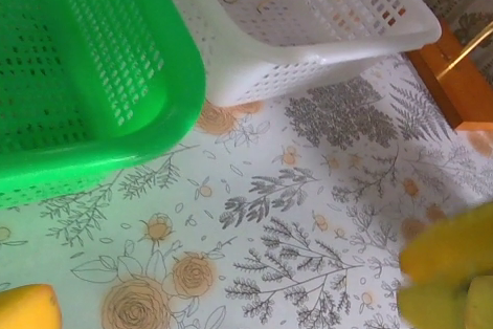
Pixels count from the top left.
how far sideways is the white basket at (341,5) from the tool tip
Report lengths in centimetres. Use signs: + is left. -9.7
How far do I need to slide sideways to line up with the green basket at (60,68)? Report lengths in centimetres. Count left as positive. 14.8
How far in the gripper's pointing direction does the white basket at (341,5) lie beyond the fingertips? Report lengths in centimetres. 42.3
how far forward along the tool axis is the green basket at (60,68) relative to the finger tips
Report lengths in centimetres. 23.2
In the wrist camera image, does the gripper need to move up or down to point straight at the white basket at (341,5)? up
